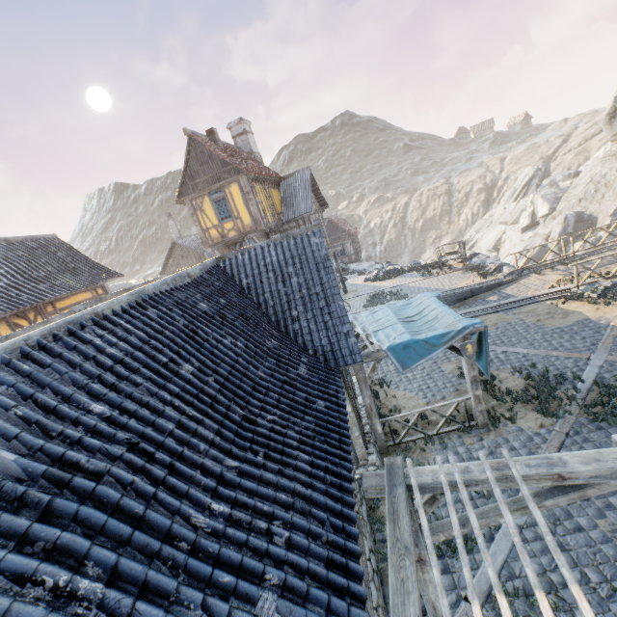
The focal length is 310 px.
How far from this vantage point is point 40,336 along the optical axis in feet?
10.5

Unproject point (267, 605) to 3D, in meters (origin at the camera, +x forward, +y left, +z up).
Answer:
(2.28, 0.30, -2.19)

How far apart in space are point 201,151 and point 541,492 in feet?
63.2

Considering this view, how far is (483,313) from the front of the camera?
14.3 m

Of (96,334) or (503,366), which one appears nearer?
(96,334)

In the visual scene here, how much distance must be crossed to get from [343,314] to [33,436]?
576cm

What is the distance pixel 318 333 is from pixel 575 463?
4.79 m

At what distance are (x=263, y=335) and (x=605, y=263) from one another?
58.4 feet

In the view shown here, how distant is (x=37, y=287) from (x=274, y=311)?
1064 centimetres

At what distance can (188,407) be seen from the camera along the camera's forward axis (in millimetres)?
3695

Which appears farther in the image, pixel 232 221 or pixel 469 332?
pixel 232 221

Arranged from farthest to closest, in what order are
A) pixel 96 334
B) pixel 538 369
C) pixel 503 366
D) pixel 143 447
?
pixel 503 366
pixel 538 369
pixel 96 334
pixel 143 447

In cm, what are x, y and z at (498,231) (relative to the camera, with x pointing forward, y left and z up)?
(4475, -2762, 1112)

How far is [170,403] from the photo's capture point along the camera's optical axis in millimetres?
3535

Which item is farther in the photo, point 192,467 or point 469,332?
point 469,332

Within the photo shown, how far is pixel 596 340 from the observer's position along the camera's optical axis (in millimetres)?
10180

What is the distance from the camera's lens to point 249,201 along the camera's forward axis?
57.0ft

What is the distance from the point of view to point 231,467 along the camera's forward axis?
10.7 ft

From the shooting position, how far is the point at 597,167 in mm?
33719

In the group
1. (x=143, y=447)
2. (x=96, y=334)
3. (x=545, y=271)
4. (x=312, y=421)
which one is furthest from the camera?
(x=545, y=271)

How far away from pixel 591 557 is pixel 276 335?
268 inches

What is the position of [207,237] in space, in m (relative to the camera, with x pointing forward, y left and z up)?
(18.56, 6.06, 4.26)

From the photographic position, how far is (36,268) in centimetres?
1298
